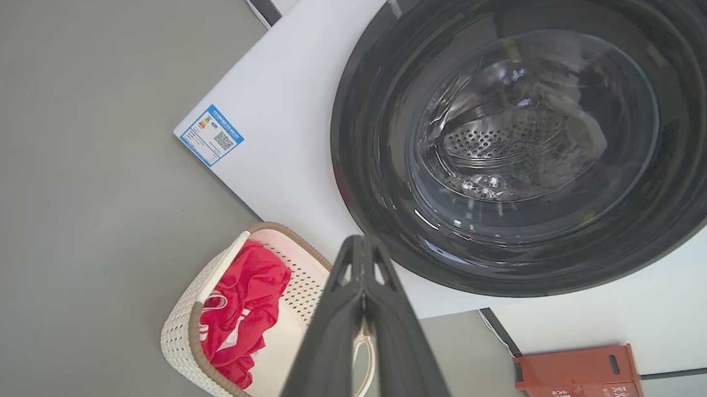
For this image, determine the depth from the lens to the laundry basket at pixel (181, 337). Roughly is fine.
366mm.
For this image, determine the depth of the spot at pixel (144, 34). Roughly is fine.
590mm.
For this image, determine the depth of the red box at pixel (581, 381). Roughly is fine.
1174mm.
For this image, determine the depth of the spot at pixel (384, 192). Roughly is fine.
473mm.
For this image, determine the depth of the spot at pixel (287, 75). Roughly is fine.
414mm.
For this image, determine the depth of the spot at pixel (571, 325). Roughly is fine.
1175mm.
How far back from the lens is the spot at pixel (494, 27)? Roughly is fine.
308mm.
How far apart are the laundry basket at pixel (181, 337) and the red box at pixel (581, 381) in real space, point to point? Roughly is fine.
1495mm.
